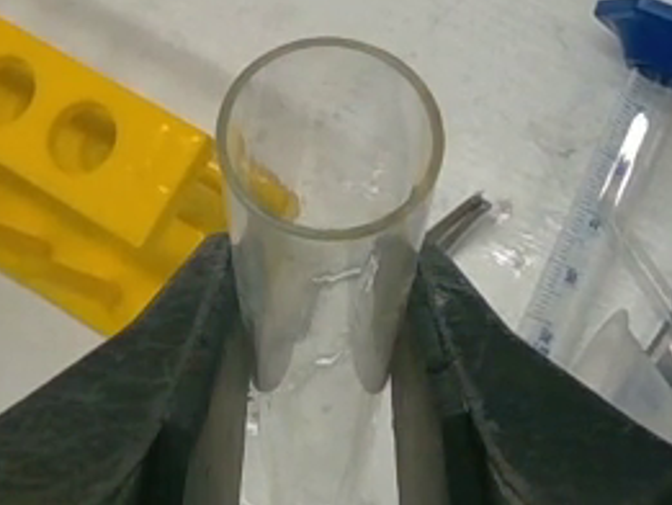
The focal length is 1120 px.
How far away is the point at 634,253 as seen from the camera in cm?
38.0

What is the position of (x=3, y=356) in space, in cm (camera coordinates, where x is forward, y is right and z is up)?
(42.1, -12.3, -3.8)

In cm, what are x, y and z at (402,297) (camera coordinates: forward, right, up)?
(12.7, 0.8, -0.5)

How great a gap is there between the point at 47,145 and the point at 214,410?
9.20 inches

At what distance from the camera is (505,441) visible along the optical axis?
8.2 centimetres

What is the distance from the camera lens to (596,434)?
0.275 ft

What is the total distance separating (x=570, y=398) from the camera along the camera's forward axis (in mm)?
92

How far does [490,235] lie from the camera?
0.39 meters

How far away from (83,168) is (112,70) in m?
0.11

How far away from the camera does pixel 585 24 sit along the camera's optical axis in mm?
397

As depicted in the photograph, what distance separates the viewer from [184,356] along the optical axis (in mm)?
102

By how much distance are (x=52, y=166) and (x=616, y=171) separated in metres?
0.19

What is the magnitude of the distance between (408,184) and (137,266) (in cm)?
27.3

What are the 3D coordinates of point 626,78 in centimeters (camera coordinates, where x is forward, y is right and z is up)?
(39.1, 10.3, 6.2)

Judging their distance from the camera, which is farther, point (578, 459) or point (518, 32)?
point (518, 32)

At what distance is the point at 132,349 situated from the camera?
0.10m

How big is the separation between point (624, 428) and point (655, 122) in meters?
0.32

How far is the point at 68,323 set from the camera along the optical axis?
0.42m

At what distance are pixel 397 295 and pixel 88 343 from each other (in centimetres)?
30.8
